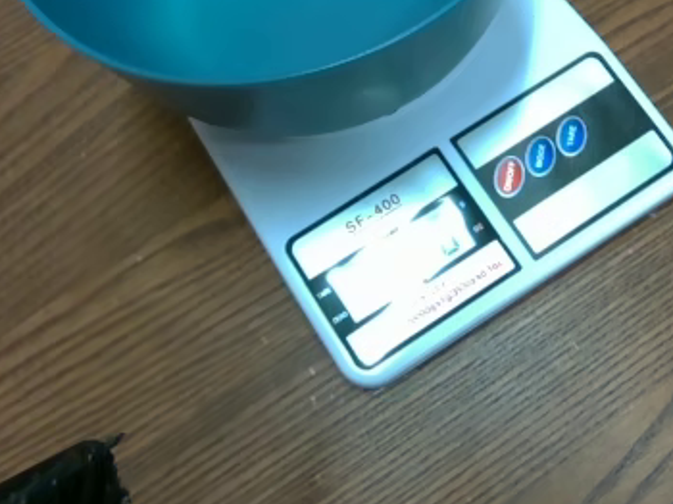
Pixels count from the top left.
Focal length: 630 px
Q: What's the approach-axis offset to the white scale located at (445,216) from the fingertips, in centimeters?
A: Roughly 14.2 cm ahead of the tips.
